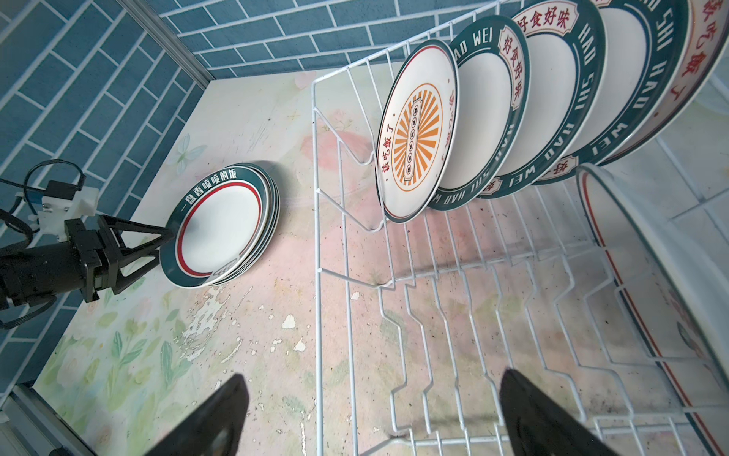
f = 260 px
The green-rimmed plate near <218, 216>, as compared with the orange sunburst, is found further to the left in the image.
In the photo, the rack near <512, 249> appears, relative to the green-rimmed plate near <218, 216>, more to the right.
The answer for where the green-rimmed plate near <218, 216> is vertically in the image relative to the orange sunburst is down.
